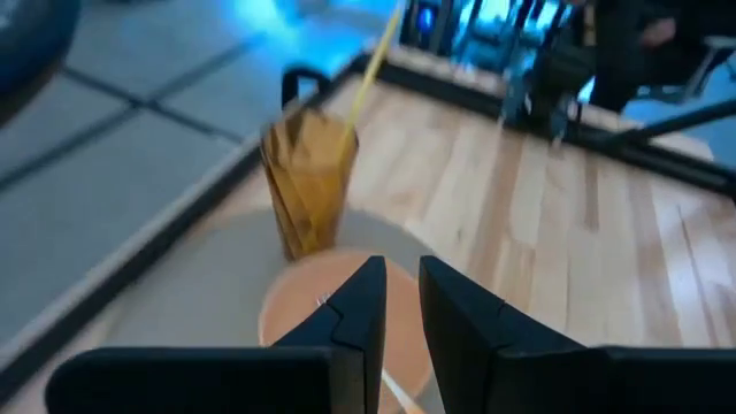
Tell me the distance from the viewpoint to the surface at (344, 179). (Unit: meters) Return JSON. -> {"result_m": 0.359}
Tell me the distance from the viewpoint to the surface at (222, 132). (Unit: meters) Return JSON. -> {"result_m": 1.926}
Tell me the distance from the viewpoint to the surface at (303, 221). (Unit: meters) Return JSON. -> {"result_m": 0.377}
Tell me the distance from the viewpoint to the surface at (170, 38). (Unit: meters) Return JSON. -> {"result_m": 2.579}
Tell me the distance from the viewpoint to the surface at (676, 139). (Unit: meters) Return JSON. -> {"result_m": 0.742}
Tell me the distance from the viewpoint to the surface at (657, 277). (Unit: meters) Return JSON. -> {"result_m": 0.499}
